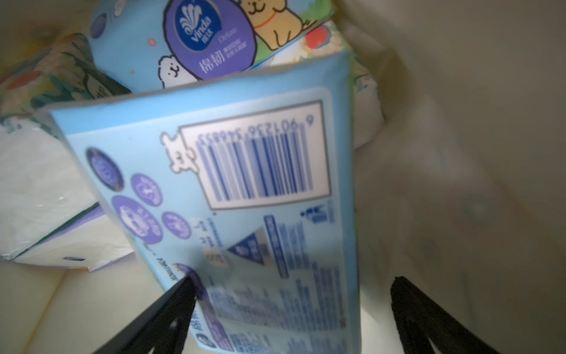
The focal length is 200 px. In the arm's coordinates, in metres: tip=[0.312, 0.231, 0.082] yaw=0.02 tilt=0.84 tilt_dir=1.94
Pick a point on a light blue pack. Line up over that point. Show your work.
Light blue pack: pixel (244, 183)
Where the gripper would land: (289, 288)
Gap right in the image: about 0.001 m
Gap up in the image: about 0.037 m
Image right, in the arm's axes = (cos(yaw), sin(yaw)) = (cos(0.02), sin(0.02)) = (1.000, 0.020)
Image up, in the arm's axes = (-sin(yaw), cos(yaw)) = (-0.020, 1.000)
Move = gap right * image right + gap up * image up = 0.001 * (1.000, 0.020) + 0.037 * (-0.020, 1.000) = (0.000, 0.037) m
Target = tip + move = (0.312, 0.231) + (0.000, 0.037) = (0.312, 0.268) m
Length of the move = sqrt(0.000^2 + 0.037^2) = 0.037 m
Lined up already (within 0.02 m)? 0.037 >= 0.02, so no
